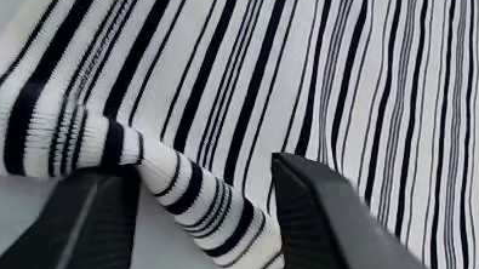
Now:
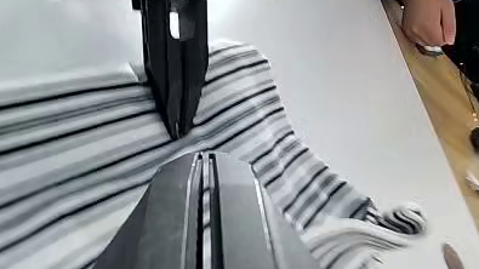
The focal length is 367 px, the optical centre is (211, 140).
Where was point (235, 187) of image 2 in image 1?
moved
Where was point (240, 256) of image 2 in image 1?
moved
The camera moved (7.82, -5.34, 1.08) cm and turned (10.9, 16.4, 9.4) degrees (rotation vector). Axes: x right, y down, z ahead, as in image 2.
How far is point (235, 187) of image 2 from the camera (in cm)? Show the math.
Match in image 1: it moved, so can't triangulate
Depth: about 7.7 cm
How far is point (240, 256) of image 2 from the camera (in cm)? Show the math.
Match in image 1: it moved, so can't triangulate
Depth: about 6.2 cm
